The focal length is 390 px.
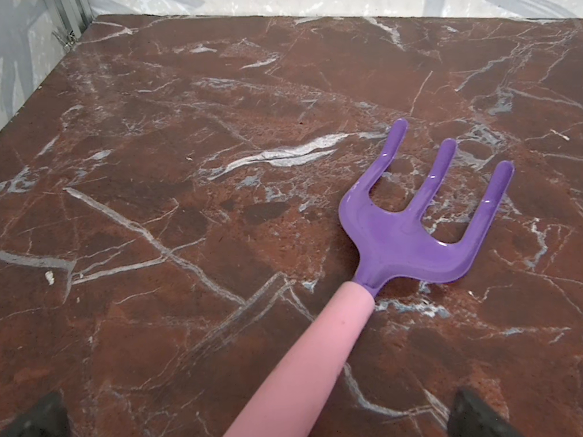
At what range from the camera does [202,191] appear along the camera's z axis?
0.779ft

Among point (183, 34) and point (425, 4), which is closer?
point (183, 34)

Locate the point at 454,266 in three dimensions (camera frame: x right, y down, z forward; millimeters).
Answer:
(80, 22, 202)

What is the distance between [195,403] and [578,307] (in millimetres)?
181

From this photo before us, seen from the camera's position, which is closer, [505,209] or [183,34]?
[505,209]

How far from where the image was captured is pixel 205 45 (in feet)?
1.13

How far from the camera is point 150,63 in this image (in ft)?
1.07

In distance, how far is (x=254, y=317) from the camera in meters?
0.19

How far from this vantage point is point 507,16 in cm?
40.5

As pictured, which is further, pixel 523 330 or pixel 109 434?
pixel 523 330

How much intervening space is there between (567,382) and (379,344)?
7.6 centimetres

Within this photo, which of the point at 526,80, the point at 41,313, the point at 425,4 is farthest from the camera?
the point at 425,4

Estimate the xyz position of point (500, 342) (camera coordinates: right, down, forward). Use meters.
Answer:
(0.092, 0.051, 0.186)

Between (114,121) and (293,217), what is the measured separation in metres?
0.16

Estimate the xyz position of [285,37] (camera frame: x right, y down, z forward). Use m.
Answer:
(-0.007, -0.159, 0.353)

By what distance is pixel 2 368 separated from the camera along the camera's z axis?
171 millimetres

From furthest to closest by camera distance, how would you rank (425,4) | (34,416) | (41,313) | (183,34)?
(425,4), (183,34), (41,313), (34,416)

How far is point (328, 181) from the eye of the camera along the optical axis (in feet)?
0.80

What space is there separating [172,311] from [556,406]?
0.552 ft

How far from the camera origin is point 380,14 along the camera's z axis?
0.41 meters

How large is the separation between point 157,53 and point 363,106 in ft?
0.63

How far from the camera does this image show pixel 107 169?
0.816 ft

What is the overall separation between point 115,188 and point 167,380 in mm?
123
